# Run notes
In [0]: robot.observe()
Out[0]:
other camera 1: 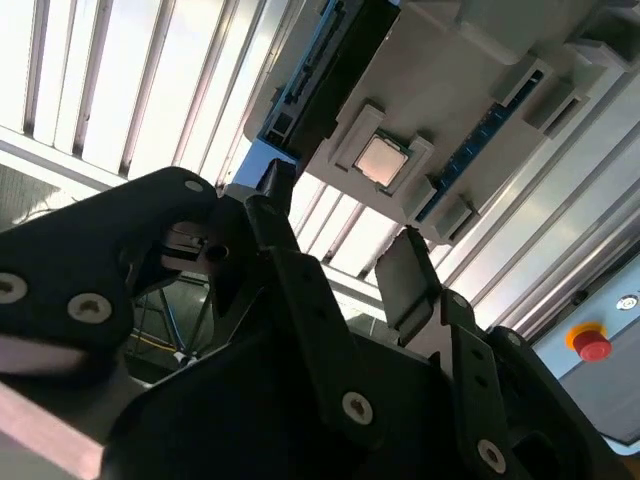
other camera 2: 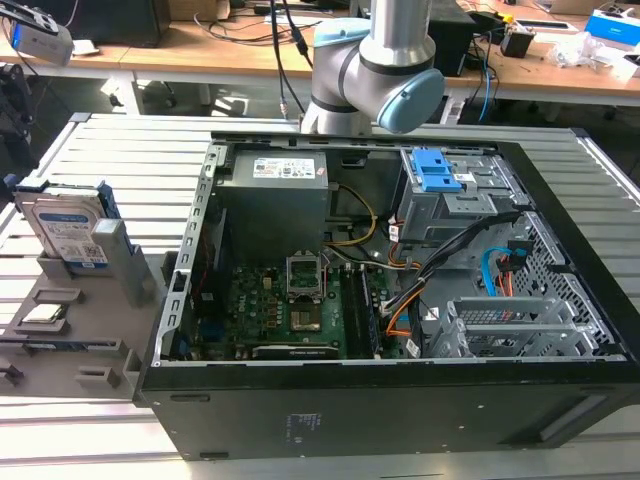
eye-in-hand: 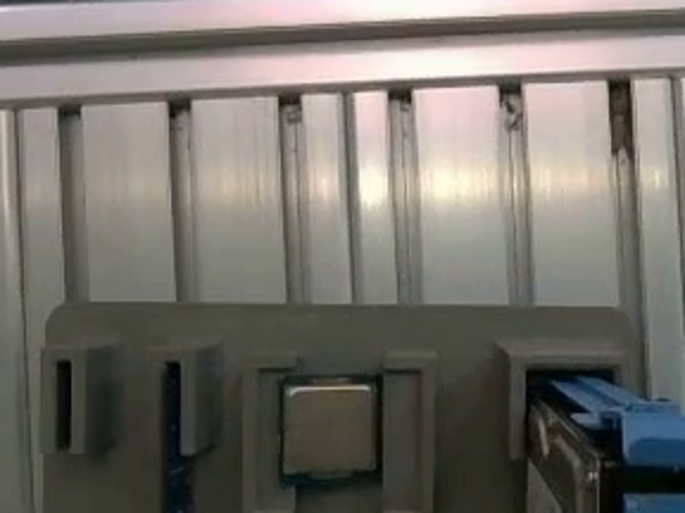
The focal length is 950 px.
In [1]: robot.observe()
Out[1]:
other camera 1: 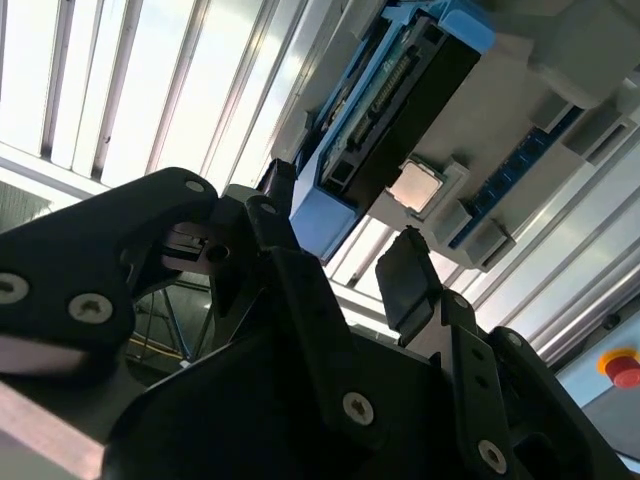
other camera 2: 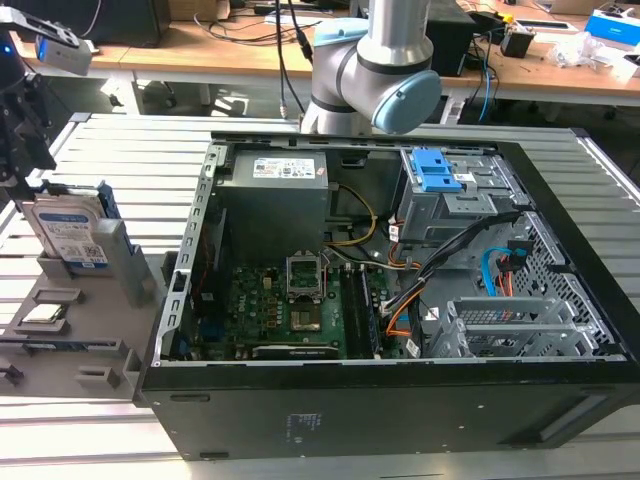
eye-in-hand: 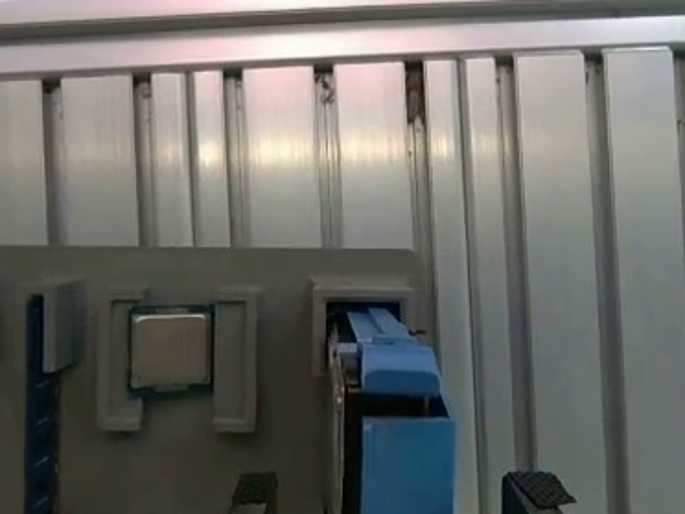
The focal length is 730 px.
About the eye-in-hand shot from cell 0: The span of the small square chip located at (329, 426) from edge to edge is 3 cm.
